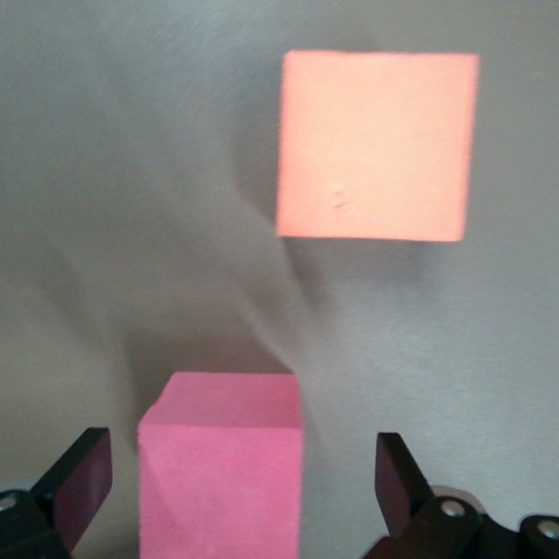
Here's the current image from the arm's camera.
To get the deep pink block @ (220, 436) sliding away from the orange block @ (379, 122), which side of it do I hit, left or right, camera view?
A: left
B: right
B

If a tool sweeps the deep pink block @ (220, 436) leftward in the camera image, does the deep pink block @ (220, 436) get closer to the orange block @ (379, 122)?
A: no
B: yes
A

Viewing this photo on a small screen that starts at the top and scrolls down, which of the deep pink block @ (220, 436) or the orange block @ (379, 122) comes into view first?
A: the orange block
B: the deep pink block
A

